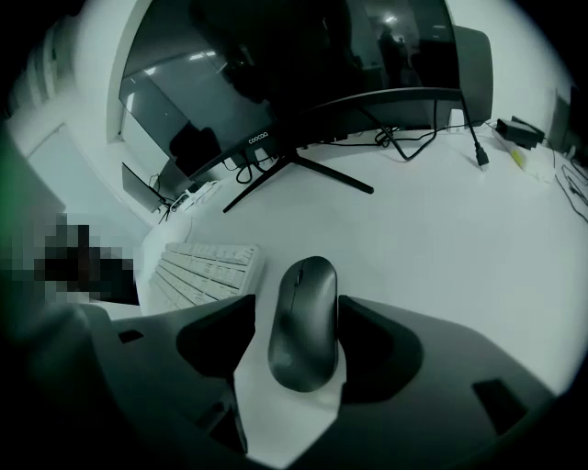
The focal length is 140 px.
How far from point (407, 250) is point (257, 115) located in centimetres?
26.6

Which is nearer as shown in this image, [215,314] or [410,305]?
[215,314]

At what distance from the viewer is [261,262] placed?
0.158m

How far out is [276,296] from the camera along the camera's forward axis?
14.1 centimetres

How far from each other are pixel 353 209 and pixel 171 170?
92.2cm

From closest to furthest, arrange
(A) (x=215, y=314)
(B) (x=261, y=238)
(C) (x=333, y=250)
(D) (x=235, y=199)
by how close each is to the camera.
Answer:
1. (A) (x=215, y=314)
2. (C) (x=333, y=250)
3. (B) (x=261, y=238)
4. (D) (x=235, y=199)

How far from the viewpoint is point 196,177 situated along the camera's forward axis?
1.107ft

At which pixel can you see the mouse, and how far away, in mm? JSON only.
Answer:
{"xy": [305, 322], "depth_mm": 83}

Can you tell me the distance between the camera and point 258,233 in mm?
217

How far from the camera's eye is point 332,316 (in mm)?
85

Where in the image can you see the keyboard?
(207, 271)

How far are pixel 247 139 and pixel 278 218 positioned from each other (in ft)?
0.509

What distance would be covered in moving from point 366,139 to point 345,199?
0.211m

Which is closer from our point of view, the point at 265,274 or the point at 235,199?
the point at 265,274

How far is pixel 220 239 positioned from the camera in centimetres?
25.8

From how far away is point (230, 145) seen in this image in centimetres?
23.2

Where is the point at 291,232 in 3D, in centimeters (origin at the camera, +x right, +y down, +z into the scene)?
(-0.4, 0.1, 18.9)

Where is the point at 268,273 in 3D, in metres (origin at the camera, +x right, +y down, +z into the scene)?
(-0.031, 0.050, 0.164)

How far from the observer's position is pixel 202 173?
316 millimetres
